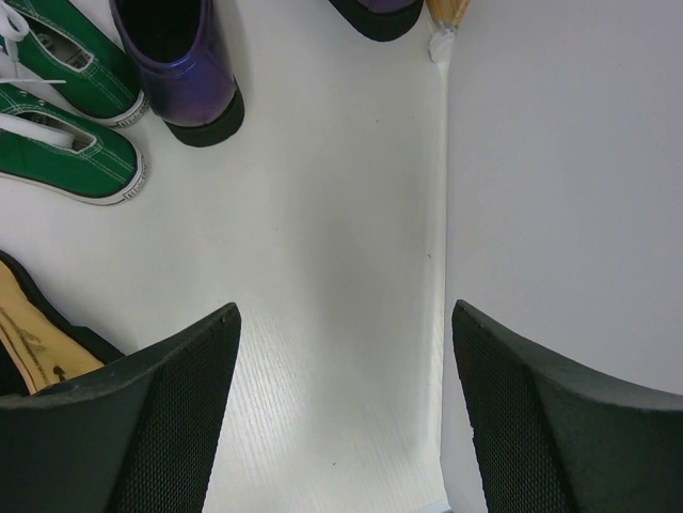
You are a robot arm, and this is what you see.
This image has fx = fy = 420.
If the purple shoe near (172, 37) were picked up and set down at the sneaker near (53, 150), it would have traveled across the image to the left.
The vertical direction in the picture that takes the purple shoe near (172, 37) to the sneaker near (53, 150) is down.
